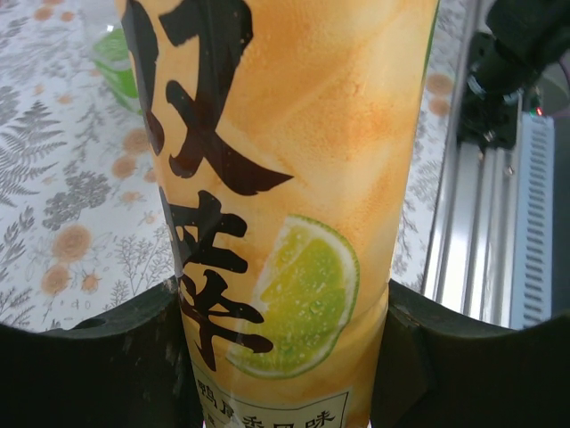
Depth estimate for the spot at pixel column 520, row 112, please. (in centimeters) 46.2 centimeters
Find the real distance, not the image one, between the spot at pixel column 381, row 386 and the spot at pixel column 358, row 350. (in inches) 0.7 inches
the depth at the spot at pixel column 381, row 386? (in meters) 0.091 meters
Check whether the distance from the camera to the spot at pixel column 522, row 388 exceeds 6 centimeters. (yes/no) No
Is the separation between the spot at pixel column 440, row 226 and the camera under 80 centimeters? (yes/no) Yes
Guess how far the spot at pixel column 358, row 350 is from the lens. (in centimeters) 8.2 centimeters
